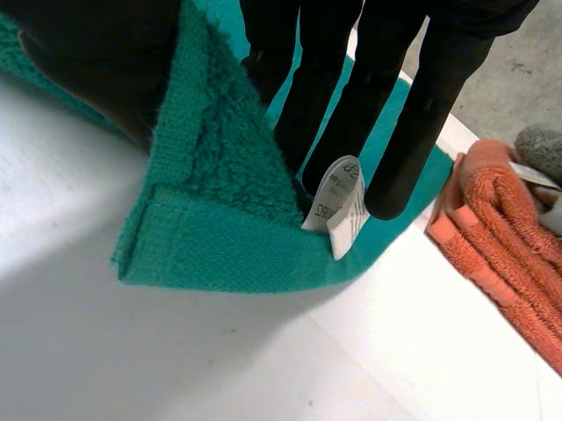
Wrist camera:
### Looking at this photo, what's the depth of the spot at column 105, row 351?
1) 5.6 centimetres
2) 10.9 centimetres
2

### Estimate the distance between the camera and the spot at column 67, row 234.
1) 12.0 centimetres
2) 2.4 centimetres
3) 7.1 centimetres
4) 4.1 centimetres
1

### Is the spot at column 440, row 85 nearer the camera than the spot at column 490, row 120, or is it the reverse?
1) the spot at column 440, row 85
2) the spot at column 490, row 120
1

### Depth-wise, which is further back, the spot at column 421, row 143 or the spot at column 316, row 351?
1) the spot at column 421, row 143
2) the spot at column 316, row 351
2

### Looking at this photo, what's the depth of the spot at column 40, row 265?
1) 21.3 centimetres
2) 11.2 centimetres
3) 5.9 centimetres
2

